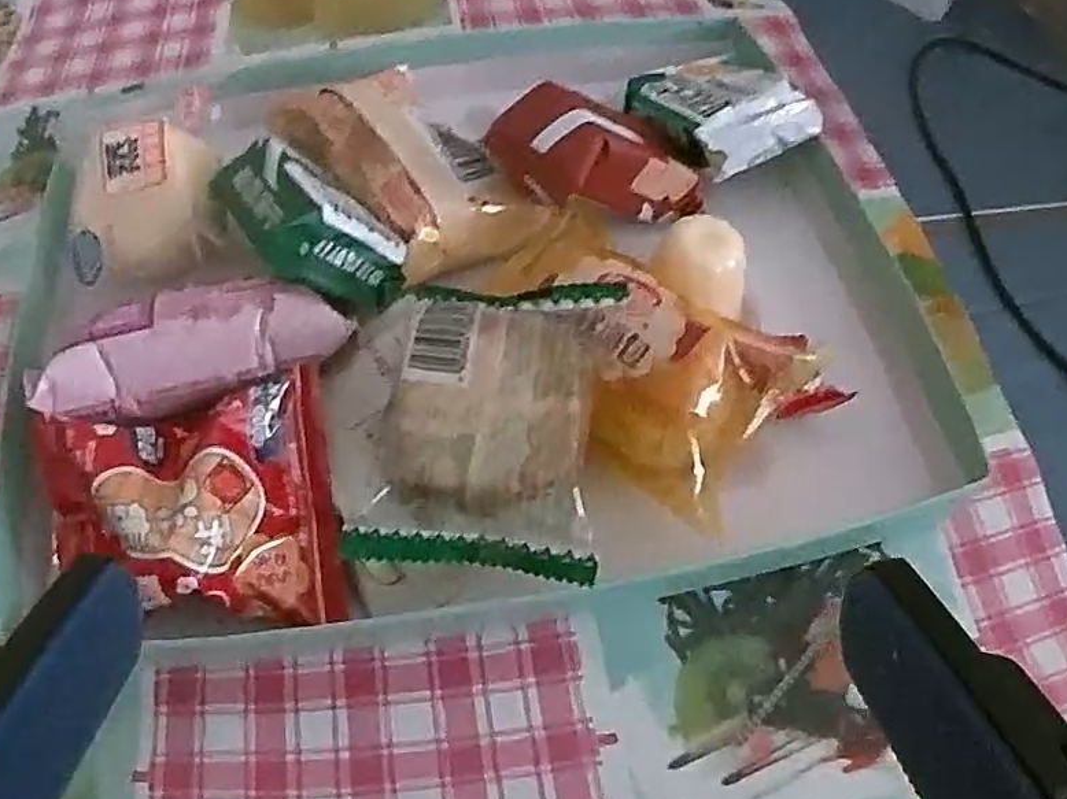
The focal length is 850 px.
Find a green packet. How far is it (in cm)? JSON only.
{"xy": [298, 221], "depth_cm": 23.5}
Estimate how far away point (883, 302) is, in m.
0.27
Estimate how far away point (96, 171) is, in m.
0.27
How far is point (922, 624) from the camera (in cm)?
7.9
